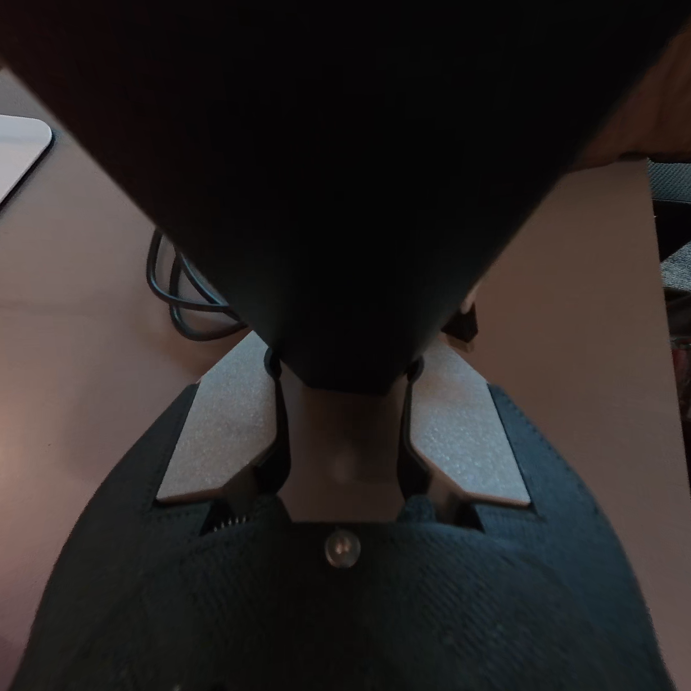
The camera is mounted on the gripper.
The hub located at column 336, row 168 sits 35 mm from the camera.
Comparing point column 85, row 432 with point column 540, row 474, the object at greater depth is point column 85, row 432.
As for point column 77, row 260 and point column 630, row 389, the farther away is point column 77, row 260.
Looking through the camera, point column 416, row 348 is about 84 mm away.
